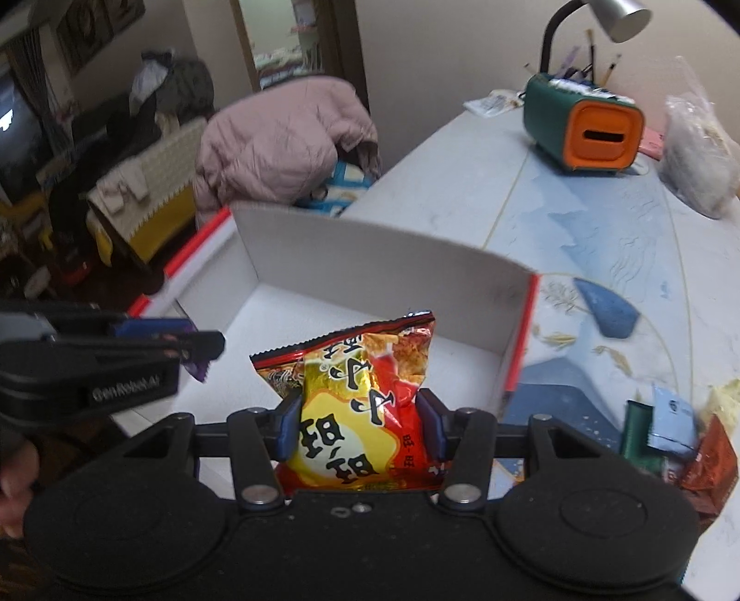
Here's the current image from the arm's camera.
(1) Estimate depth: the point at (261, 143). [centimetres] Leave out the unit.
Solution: 82.1
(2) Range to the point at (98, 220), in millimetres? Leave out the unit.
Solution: 1253
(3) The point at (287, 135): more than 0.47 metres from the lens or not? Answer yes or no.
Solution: yes
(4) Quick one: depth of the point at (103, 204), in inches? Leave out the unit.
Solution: 44.2
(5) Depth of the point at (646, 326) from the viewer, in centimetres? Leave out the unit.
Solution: 28.4
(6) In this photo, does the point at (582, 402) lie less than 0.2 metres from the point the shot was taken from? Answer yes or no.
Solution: no
